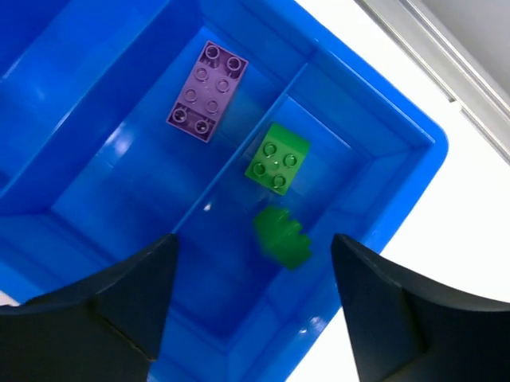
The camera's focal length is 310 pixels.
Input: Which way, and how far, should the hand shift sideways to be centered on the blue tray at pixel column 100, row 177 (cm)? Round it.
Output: Left by 11 cm.
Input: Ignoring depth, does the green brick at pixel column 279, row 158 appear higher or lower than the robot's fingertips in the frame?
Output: Higher.
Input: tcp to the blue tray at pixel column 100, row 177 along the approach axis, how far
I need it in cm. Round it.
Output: Around 7 cm.
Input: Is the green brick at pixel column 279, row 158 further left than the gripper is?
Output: No.
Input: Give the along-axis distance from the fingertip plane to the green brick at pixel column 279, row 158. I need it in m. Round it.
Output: Around 0.08 m.
